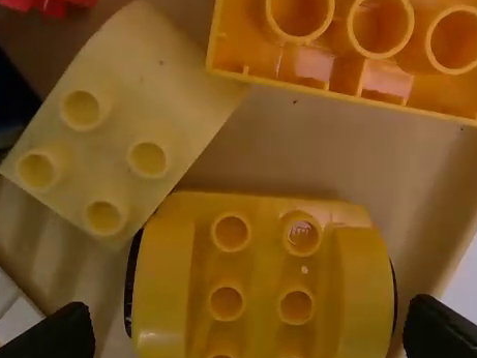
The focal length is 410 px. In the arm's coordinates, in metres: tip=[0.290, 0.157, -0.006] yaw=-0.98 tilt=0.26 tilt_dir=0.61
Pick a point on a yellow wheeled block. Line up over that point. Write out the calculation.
Yellow wheeled block: at (259, 276)
Going straight down, the gripper lands at: (248, 322)
Gap right in the picture ≈ 0.002 m
Gap up in the picture ≈ 0.012 m
Picture right, in the arm's axes = (cos(yaw), sin(yaw)) = (cos(-0.98), sin(-0.98)) = (0.557, -0.830)
Picture up, in the arm's axes = (-sin(yaw), cos(yaw)) = (0.830, 0.557)
Move = gap right × picture right + gap up × picture up = 0.002 × (0.557, -0.830) + 0.012 × (0.830, 0.557) = (0.011, 0.005) m
Goal = tip + move = (0.290, 0.157) + (0.011, 0.005) = (0.301, 0.162) m
Length of the move = √(0.011² + 0.005²) = 0.012 m
Lined up to begin with (within 0.02 m)? 0.012 < 0.02, so yes
